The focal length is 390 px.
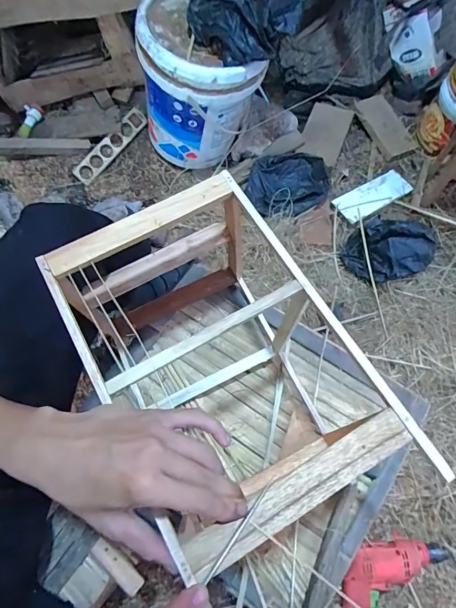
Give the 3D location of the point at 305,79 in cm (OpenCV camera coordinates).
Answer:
(24.5, -71.3, 122.5)

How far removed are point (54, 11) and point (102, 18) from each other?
10.5cm

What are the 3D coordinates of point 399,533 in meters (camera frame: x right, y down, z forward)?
(0.352, 0.471, 0.793)

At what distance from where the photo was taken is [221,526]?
0.959 ft

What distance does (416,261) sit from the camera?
97.6 centimetres

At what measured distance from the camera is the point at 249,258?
100.2 cm

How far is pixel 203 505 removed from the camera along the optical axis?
0.265 metres

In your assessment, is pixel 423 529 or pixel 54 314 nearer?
pixel 54 314

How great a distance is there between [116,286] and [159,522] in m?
0.271

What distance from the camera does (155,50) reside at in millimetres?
815

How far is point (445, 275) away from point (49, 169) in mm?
1117

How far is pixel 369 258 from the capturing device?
3.320ft

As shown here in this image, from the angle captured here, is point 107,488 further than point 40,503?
No

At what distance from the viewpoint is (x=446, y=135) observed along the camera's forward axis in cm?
113.0

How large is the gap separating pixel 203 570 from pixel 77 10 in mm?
1126

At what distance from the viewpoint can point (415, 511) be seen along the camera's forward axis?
0.810 meters

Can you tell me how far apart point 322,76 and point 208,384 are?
1125mm

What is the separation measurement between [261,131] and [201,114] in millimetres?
287

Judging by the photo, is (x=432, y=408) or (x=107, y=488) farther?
(x=432, y=408)

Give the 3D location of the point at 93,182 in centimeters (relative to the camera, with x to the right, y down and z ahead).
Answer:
(-38.4, -34.6, 110.6)

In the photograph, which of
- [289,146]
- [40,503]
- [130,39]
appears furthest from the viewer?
[289,146]

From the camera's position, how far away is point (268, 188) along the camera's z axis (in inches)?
42.67

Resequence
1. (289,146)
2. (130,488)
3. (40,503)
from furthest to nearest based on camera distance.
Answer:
(289,146) > (40,503) > (130,488)
